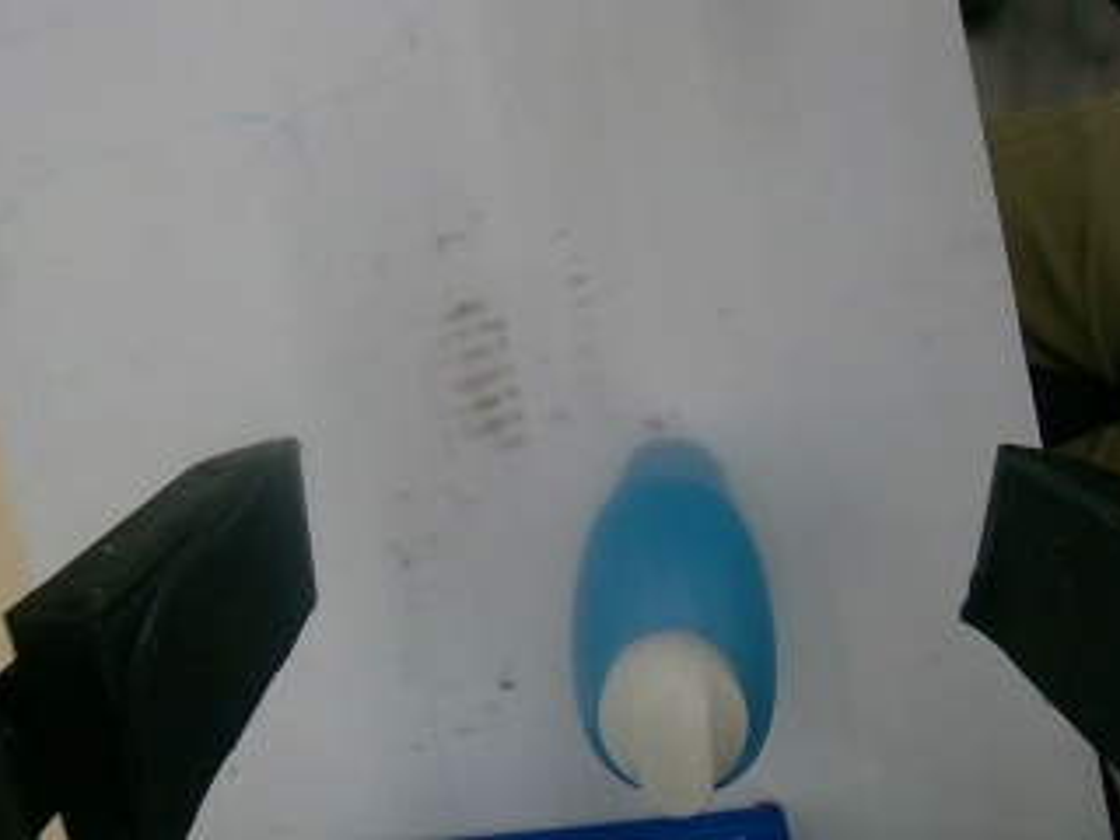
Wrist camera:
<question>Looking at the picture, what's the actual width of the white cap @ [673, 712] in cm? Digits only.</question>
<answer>3.2</answer>
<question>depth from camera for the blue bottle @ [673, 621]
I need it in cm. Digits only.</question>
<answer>18.4</answer>
